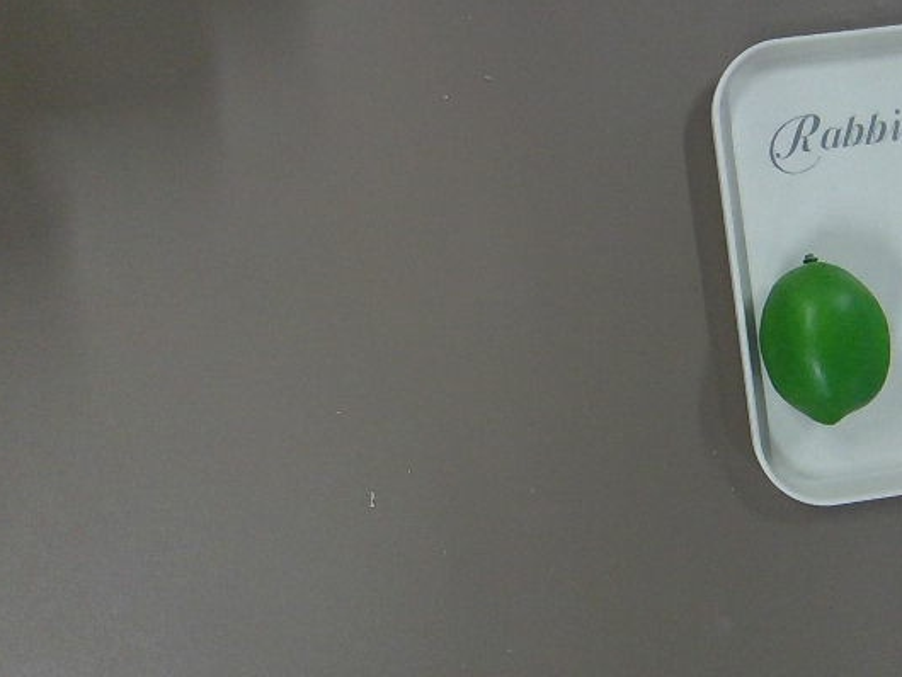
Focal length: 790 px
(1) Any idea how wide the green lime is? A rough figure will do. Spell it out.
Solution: six centimetres
